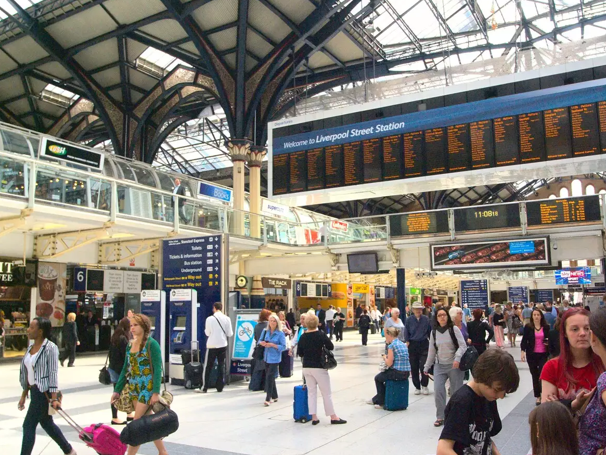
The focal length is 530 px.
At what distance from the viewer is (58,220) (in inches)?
589

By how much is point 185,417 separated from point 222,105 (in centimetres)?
1809

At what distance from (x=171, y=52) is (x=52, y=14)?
486cm

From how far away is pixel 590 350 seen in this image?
316 cm

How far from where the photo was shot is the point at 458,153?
13.2 metres

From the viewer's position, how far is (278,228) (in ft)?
69.3

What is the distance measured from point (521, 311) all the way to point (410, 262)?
8311 millimetres

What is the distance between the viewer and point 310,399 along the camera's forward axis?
7561mm

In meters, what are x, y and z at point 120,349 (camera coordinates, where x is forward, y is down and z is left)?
(8.51, 1.94, 2.87)

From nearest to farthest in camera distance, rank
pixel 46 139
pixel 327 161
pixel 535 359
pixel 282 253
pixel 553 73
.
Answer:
1. pixel 535 359
2. pixel 553 73
3. pixel 327 161
4. pixel 46 139
5. pixel 282 253

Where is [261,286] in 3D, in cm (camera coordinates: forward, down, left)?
(2792, 311, 216)

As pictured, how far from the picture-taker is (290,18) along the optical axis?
2246cm

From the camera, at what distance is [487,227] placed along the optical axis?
55.0 ft

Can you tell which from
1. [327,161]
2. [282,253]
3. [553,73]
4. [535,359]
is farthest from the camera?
[282,253]

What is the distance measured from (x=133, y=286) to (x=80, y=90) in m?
12.9

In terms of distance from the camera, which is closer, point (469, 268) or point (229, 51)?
point (469, 268)

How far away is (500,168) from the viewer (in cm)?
1262

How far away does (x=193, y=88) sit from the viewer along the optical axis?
28.3m

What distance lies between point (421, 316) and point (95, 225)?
407 inches

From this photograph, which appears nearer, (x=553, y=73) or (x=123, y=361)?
(x=123, y=361)

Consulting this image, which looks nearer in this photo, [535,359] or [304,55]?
[535,359]

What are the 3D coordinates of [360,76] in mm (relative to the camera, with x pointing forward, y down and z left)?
(26831, -7566, -2894)

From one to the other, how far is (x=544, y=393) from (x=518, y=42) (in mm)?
24487
